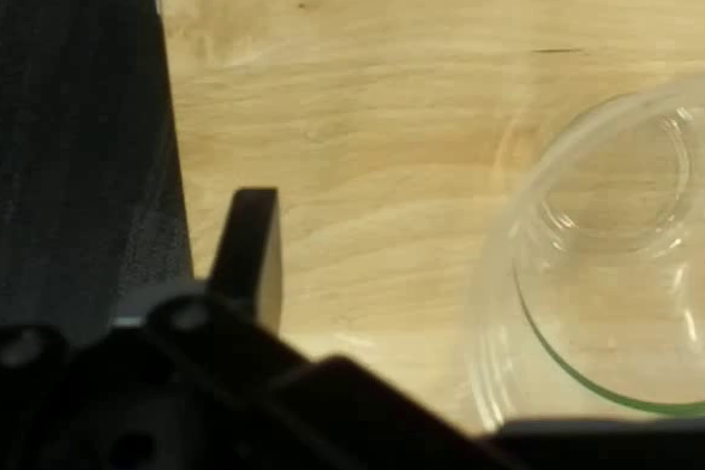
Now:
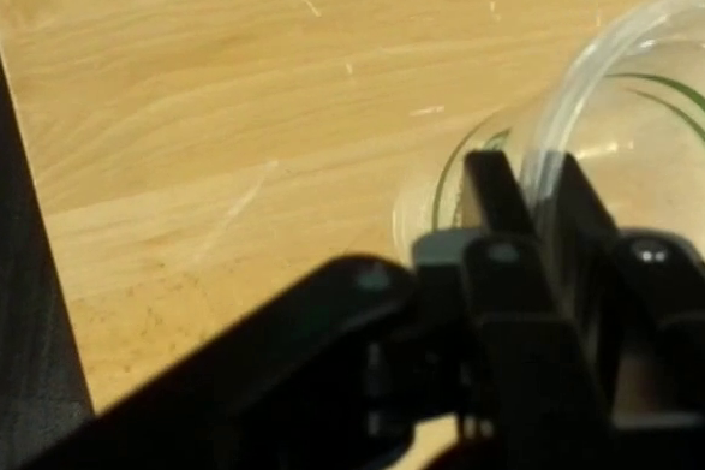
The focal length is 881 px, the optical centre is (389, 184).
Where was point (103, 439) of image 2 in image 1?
on the gripper
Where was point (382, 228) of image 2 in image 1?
hidden
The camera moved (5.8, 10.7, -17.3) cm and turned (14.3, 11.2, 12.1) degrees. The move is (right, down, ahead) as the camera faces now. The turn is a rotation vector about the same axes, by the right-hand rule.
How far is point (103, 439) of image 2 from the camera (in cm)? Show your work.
In image 1: it moves with the camera, so can't triangulate
Depth by eye ≈ 8.7 cm
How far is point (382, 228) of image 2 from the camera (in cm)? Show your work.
In image 1: hidden, so can't triangulate
Depth by eye ≈ 43.1 cm
